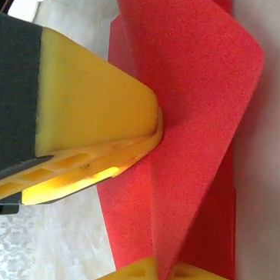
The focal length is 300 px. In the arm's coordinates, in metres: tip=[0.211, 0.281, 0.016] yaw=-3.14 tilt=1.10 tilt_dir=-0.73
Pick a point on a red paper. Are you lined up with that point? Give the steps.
Red paper: pixel (189, 71)
Going straight down, the gripper lands at: (192, 269)
Offset right in the picture ≈ 0.012 m
Offset up in the picture ≈ 0.063 m
Picture right, in the arm's axes = (cos(yaw), sin(yaw)) = (cos(-3.14), sin(-3.14)) = (-1.000, -0.002)
Picture up, in the arm's axes = (-sin(yaw), cos(yaw)) = (0.002, -1.000)
Move = offset right · picture right + offset up · picture up = 0.012 · (-1.000, -0.002) + 0.063 · (0.002, -1.000) = (-0.012, -0.063) m
New position = tip + move = (0.211, 0.281) + (-0.012, -0.063) = (0.199, 0.218) m
Distance to move = √((-0.012)² + (-0.063)²) = 0.064 m
Lined up (within 0.02 m)? 0.064 ≥ 0.02, so no
